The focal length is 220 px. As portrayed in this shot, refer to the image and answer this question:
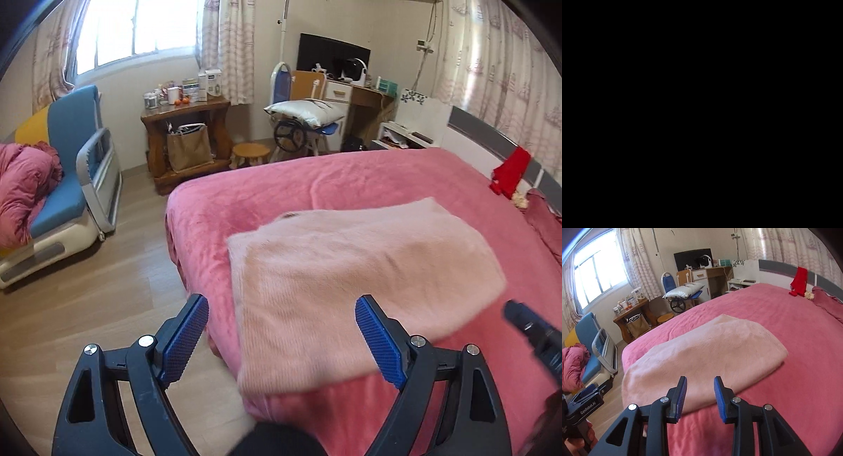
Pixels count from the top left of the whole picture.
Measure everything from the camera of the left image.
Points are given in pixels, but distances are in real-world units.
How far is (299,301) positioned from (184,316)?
0.549 feet

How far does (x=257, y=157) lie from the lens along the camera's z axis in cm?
123.9

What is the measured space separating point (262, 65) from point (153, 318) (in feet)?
5.860

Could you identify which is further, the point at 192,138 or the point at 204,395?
the point at 192,138

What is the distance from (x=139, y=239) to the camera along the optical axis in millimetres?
982

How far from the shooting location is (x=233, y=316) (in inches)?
11.59

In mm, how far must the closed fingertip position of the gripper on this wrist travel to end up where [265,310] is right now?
111

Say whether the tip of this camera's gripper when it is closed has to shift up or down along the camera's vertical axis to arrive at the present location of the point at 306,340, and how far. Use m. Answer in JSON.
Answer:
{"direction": "down", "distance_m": 0.075}

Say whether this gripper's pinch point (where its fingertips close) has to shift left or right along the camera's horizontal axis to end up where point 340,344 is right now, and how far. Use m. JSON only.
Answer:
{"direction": "right", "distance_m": 0.065}

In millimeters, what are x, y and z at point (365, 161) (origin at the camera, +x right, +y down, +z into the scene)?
(314, -276, 725)

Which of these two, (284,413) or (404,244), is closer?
(284,413)

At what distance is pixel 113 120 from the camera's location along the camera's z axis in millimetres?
1062

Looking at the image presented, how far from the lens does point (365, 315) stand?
103mm

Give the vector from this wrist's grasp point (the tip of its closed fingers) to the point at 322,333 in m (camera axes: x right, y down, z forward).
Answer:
(0.047, 0.070, 0.087)

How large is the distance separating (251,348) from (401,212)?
32.5 centimetres

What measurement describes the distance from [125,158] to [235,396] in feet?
5.629

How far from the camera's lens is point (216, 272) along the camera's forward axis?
0.346 m

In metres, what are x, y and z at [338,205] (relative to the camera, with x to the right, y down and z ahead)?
(0.137, -0.073, 0.492)

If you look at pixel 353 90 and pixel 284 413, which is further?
pixel 353 90

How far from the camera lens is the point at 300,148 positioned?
115.1 centimetres

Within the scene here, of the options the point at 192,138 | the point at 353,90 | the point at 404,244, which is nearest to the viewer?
the point at 404,244

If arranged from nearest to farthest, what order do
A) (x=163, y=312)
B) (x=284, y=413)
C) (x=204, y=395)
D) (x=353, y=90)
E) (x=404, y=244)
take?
1. (x=284, y=413)
2. (x=404, y=244)
3. (x=204, y=395)
4. (x=163, y=312)
5. (x=353, y=90)

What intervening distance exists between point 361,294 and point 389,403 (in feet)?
0.517

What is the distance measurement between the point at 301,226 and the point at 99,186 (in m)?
1.083

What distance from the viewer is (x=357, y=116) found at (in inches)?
79.82

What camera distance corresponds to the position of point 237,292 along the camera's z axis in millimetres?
244

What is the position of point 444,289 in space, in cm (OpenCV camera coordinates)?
(24.3, 7.9, 24.7)
